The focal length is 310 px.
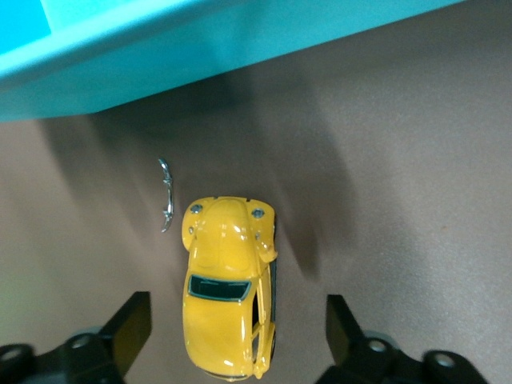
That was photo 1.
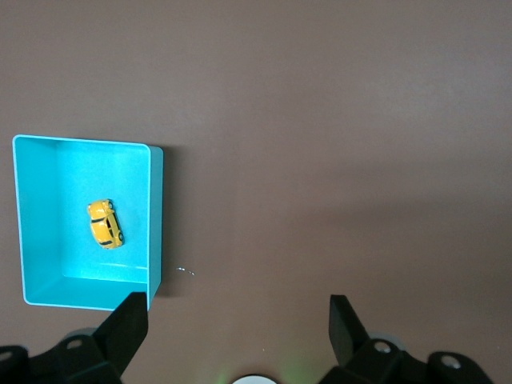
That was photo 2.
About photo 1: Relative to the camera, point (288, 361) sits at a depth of 189 mm.
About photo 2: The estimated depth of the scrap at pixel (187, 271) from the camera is 682 mm.
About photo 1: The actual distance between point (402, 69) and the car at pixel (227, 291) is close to 129 mm.
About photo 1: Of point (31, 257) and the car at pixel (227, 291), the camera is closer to the car at pixel (227, 291).
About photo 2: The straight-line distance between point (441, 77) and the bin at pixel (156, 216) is 626 mm.
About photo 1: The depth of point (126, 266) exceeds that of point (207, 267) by 44 mm.
